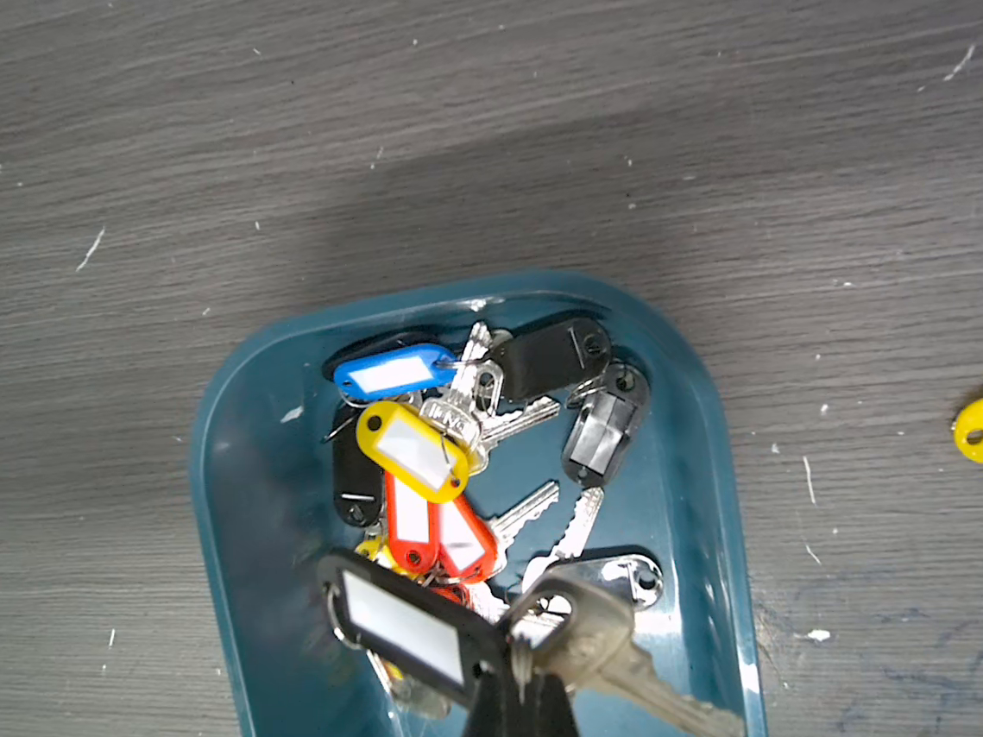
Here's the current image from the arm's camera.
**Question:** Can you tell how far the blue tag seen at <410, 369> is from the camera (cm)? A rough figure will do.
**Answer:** I'd estimate 21 cm.

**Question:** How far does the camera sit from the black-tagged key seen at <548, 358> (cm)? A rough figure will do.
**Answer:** About 20 cm from the camera.

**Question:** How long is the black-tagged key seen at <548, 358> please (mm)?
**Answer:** Looks like 38 mm.

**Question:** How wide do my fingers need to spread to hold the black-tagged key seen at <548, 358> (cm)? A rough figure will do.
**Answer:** Probably around 2 cm.

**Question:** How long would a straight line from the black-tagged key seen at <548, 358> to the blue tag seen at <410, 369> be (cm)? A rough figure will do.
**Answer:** 5 cm

